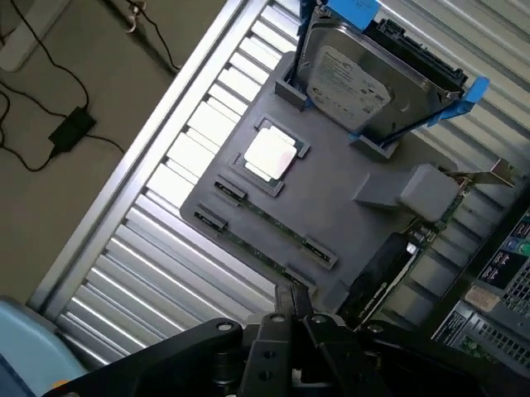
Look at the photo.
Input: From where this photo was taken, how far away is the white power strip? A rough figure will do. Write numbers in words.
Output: one thousand one hundred sixty-five millimetres
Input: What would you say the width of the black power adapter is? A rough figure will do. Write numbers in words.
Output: ninety-three millimetres
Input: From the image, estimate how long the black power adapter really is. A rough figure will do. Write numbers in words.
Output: two hundred eleven millimetres
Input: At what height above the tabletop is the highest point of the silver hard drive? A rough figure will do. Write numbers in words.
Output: one hundred fifty-eight millimetres
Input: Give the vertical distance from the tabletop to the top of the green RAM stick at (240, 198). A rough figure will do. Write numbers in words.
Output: thirty-two millimetres
